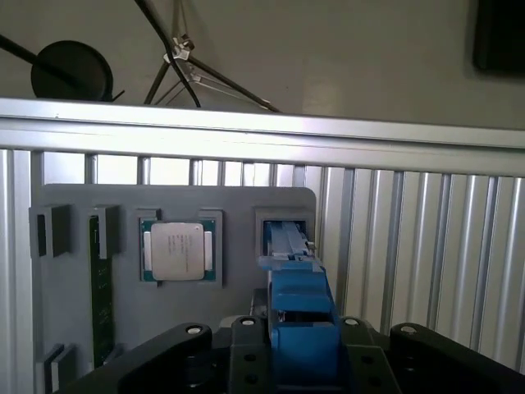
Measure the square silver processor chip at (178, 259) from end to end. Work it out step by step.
True span ≈ 4.2 cm
Opposite edges: (178, 222), (178, 280)
Apparent span = 280 - 222 = 58 px
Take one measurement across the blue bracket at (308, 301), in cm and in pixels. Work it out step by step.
True span ≈ 2.2 cm
Opposite edges: (269, 307), (331, 298)
Apparent span = √((331 - 269)² + (307 - 298)²) = 63 px
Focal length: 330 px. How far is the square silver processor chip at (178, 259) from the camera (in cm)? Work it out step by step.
Distance = focal length · true span / apparent span = 330 · 4.2 / 58 = 23.9 cm
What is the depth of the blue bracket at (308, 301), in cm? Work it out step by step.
Distance = focal length · true span / apparent span = 330 · 2.2 / 63 = 11.5 cm
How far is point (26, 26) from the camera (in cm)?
99.2
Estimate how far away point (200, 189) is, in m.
0.248
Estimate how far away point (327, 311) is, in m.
0.112
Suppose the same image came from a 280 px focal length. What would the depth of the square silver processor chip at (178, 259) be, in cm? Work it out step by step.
Distance = focal length · true span / apparent span = 280 · 4.2 / 58 = 20.3 cm
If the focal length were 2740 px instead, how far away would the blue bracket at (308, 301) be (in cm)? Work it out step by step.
Distance = focal length · true span / apparent span = 2740 · 2.2 / 63 = 95.7 cm
